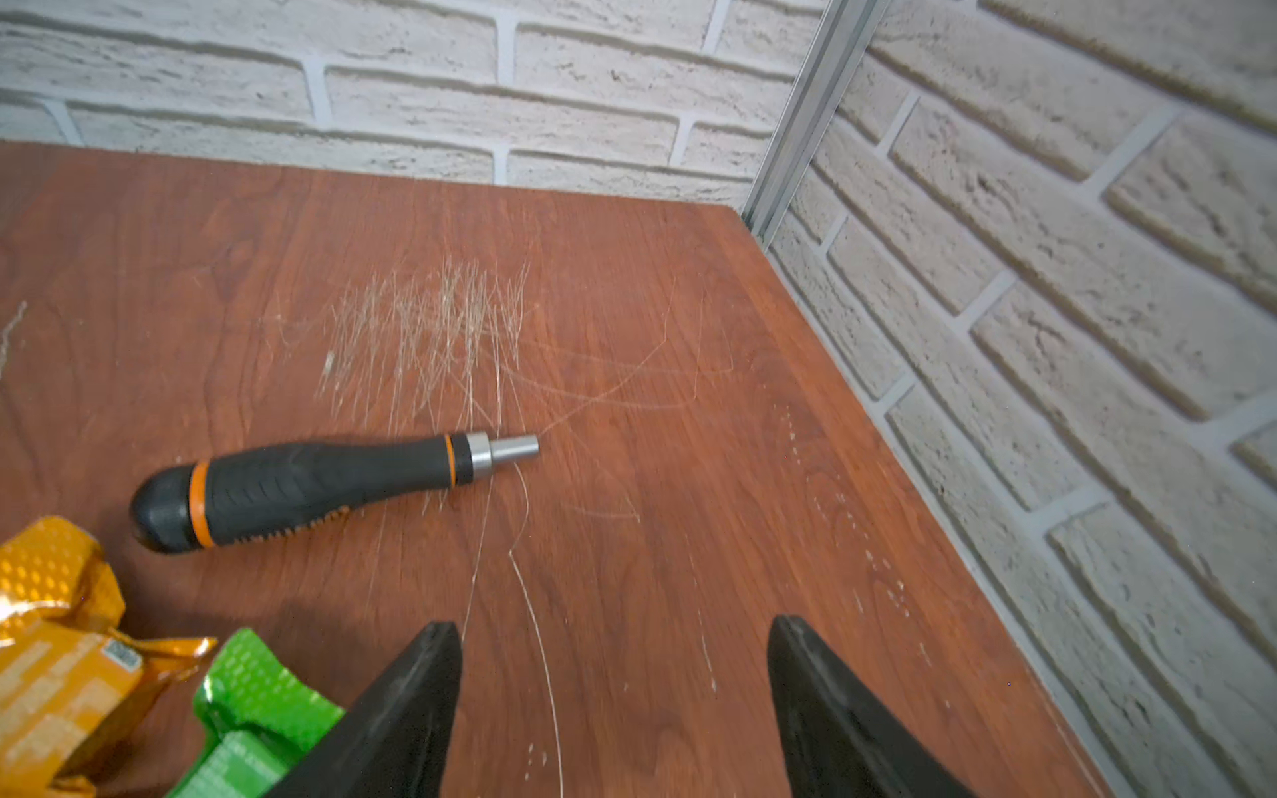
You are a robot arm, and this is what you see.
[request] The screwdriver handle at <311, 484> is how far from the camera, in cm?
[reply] approx. 17.5 centimetres
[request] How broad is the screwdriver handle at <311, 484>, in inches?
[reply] approx. 1.3 inches
